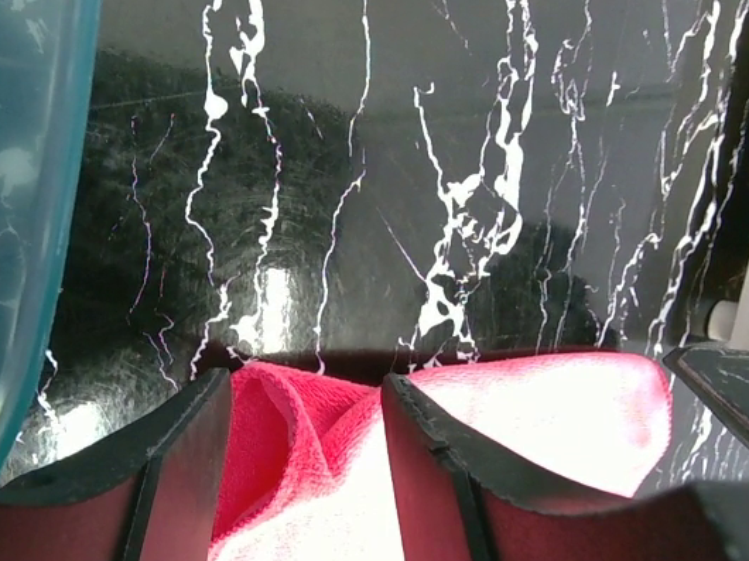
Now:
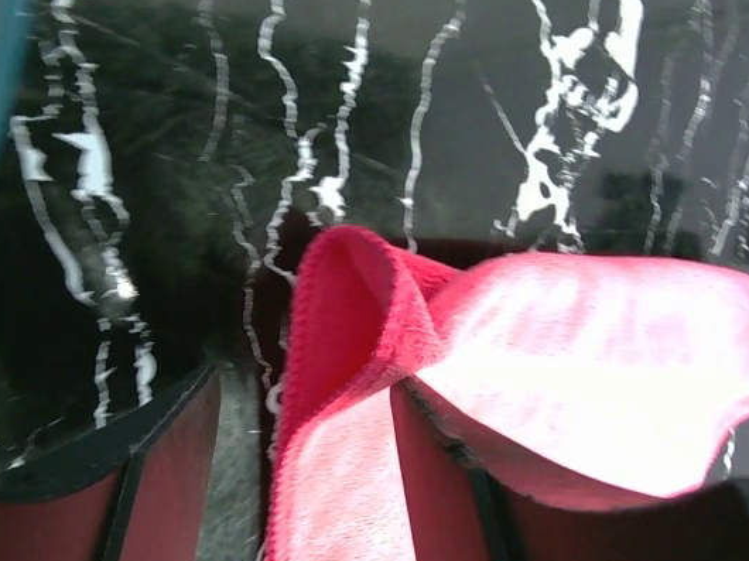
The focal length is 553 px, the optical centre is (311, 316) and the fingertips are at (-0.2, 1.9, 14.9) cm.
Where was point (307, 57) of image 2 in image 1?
[226, 217]
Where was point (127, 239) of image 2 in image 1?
[55, 383]
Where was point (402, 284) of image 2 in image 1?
[301, 431]
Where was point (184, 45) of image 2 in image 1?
[115, 218]
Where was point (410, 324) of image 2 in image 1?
[307, 467]
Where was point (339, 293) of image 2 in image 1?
[256, 415]
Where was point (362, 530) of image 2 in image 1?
out of view
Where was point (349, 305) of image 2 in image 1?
[265, 426]
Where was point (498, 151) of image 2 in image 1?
[400, 280]
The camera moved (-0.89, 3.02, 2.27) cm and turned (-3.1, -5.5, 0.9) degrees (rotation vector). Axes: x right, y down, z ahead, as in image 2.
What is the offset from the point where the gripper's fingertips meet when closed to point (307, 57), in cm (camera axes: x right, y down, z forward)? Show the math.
Same point in image 1: (226, 217)
Lens distortion: small
Corrected for the turn = (226, 217) rotated by (3.1, 5.5, -0.9) degrees = (277, 188)
Disparity in y = 188 - 57 = 131 px
Pixels from centre = 188 - 316 = -128 px
Depth = (focal length * move down - pixels from centre * move ahead) / disparity = (553 * 3.02 - (-128) * 2.27) / 131 = (1670.06 - (-290.56)) / 131 = 1960.62 / 131 = 15.0 cm
Right of the camera = (x - centre x) * depth / focal length = (307 - 311) * 15.0 / 553 = -0.1 cm
Down from the camera = (y - centre y) * depth / focal length = (57 - 316) * 15.0 / 553 = -7.0 cm
From the fingertips = (right, down, depth) - fingertips = (-0.1, -7.0, 15.0) - (-0.2, 1.9, 14.9) = (0.1, -8.9, 0.1) cm
Between the fingers? no
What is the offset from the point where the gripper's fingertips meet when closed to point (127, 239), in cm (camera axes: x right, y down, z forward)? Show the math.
Same point in image 1: (55, 383)
Lens distortion: small
Corrected for the turn = (55, 383) rotated by (3.1, 5.5, -0.9) degrees = (119, 354)
Disparity in y = 354 - 239 = 115 px
Pixels from centre = 354 - 316 = 38 px
Depth = (focal length * move down - pixels from centre * move ahead) / disparity = (553 * 3.02 - 38 * 2.27) / 115 = (1670.06 - 86.26) / 115 = 1583.8 / 115 = 13.8 cm
Right of the camera = (x - centre x) * depth / focal length = (127 - 311) * 13.8 / 553 = -4.6 cm
Down from the camera = (y - centre y) * depth / focal length = (239 - 316) * 13.8 / 553 = -1.9 cm
From the fingertips = (right, down, depth) - fingertips = (-4.6, -1.9, 13.8) - (-0.2, 1.9, 14.9) = (-4.4, -3.8, -1.1) cm
Between the fingers? no
